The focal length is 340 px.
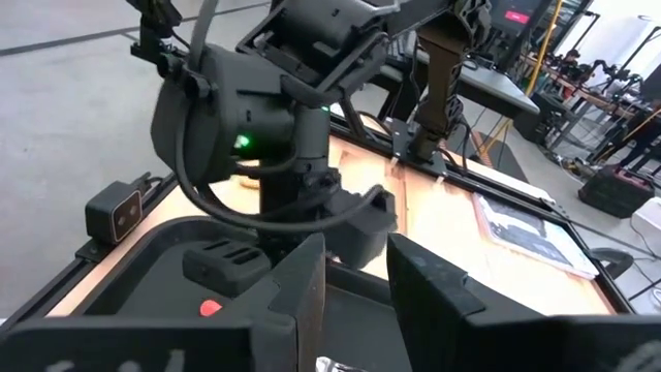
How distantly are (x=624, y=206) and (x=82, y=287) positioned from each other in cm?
454.1

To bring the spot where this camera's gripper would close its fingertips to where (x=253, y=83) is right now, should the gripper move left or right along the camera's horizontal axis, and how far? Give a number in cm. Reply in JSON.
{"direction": "left", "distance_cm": 5.5}

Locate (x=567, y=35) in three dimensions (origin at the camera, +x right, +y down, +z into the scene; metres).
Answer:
(3.418, -2.185, 4.748)

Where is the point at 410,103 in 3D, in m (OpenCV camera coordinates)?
(0.291, -0.301, 1.197)

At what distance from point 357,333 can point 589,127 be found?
18.348 feet

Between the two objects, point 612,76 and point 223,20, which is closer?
point 223,20

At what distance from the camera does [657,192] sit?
3.65 metres

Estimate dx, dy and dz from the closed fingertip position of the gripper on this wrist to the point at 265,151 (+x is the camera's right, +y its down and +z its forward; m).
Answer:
(-0.052, -0.043, 0.111)

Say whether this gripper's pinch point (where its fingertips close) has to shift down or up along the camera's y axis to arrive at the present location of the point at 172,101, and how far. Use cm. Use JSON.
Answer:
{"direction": "up", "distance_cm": 6.9}

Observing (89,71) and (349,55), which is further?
(89,71)

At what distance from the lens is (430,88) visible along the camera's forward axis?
1.874 feet

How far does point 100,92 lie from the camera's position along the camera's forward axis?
2.12m

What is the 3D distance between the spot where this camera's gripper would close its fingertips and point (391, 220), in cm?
15.4

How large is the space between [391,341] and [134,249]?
0.927 feet

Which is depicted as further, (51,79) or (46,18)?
(46,18)

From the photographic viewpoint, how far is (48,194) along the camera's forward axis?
55.10 inches

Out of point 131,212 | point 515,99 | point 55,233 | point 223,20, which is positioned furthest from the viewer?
point 223,20

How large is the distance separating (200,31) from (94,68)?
2.74m

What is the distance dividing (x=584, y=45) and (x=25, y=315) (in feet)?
20.45

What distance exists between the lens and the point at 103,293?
280 mm

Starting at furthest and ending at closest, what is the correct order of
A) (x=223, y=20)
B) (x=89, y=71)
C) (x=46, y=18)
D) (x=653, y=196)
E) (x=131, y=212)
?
1. (x=223, y=20)
2. (x=653, y=196)
3. (x=46, y=18)
4. (x=89, y=71)
5. (x=131, y=212)

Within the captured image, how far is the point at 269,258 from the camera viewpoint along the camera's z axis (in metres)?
0.24

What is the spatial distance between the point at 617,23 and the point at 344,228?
612.9cm

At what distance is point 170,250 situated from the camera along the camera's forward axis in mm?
354

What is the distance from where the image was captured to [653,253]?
3.11 meters

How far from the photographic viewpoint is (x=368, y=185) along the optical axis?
60.8cm

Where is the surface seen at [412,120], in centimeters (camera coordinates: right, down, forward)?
(17.4, -14.1, 69.7)
